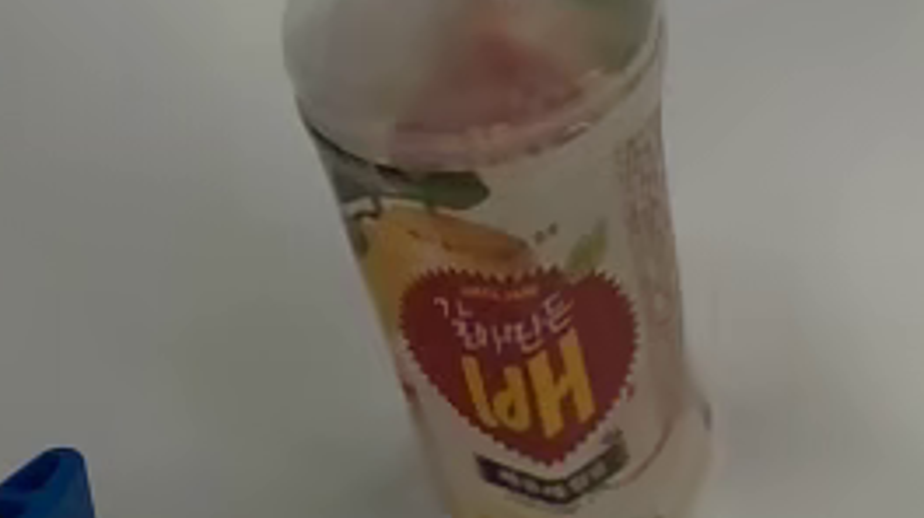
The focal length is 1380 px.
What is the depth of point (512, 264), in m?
0.238
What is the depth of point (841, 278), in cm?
37.6
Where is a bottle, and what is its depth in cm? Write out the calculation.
Location: (477, 61)
Edge pixels: (312, 136), (660, 97)
Size in pixels = sqrt((660 - 312)^2 + (136 - 97)^2) = 350 px
True size ≈ 5.9 cm
Distance from the camera = focal length * true size / size in pixels = 1380 * 5.9 / 350 = 23.3 cm
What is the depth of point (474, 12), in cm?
21.3
